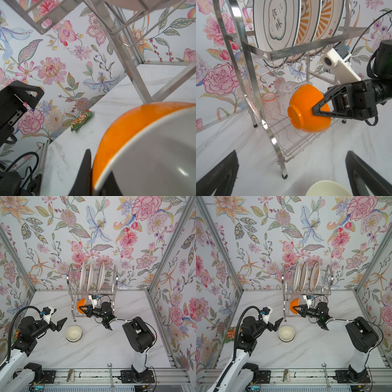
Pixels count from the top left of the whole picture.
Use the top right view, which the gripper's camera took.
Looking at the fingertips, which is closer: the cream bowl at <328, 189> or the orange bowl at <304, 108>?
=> orange bowl
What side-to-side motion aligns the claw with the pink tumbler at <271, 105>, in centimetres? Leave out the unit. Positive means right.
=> -7.2
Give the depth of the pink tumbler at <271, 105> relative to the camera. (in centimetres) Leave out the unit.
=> 41.7
